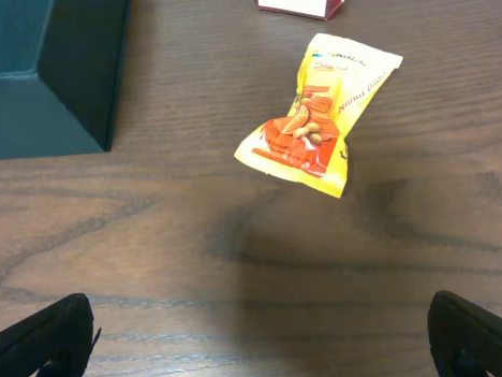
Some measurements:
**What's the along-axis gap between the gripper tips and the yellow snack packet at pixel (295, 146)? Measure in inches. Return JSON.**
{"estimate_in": 4.6}

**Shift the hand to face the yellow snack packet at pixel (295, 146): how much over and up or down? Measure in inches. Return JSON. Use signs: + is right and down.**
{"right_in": 0.9, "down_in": -0.5}

